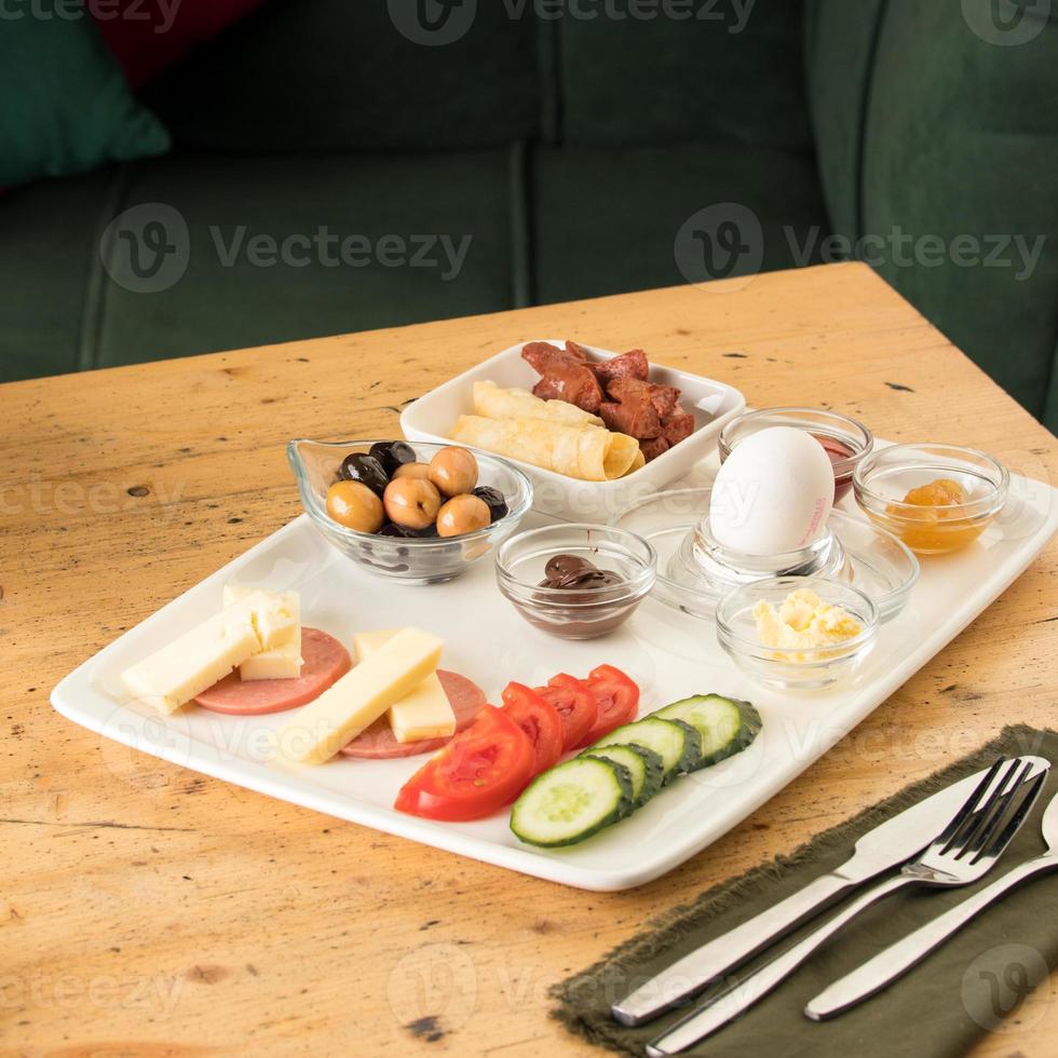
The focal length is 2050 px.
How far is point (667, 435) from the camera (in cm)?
98.1
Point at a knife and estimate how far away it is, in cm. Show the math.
Location: (801, 903)
Opposite edges: (616, 1019), (1038, 757)
Size in the image = sqrt((1038 - 616)^2 + (1019 - 757)^2) = 497 px
Physical size ≈ 17.6 cm
Distance from the camera = focal length * physical size / size in the image = 2050 * 17.6 / 497 = 72.6 cm
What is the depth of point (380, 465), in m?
0.94
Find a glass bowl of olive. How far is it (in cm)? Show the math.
Location: (410, 504)
Opposite edges: (298, 487), (520, 519)
Size in the image = sqrt((520 - 298)^2 + (519 - 487)^2) = 224 px
Physical size ≈ 10.0 cm
Distance from the camera = focal length * physical size / size in the image = 2050 * 10.0 / 224 = 91.5 cm
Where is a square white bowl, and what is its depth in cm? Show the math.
Location: (563, 487)
Opposite edges: (401, 416), (715, 445)
Size in the image = sqrt((715 - 401)^2 + (445 - 416)^2) = 315 px
Physical size ≈ 15.4 cm
Distance from the camera = focal length * physical size / size in the image = 2050 * 15.4 / 315 = 100.2 cm
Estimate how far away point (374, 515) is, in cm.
91.2
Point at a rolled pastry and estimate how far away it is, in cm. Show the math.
Location: (552, 446)
Opposite edges: (452, 429), (634, 461)
Size in the image = sqrt((634 - 452)^2 + (461 - 429)^2) = 185 px
Physical size ≈ 8.7 cm
Distance from the camera = focal length * physical size / size in the image = 2050 * 8.7 / 185 = 96.4 cm
